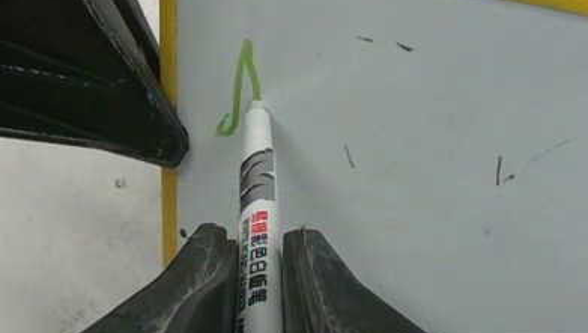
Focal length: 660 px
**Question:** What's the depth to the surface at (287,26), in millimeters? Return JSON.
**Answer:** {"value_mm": 195}

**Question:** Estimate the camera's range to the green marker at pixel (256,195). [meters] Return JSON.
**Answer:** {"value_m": 0.164}

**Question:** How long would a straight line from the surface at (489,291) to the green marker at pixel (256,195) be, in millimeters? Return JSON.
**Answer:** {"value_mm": 100}

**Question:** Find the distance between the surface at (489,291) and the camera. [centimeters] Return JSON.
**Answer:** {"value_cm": 22.1}

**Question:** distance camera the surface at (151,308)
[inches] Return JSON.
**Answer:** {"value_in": 3.6}

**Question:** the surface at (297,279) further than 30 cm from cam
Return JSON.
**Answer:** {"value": false}

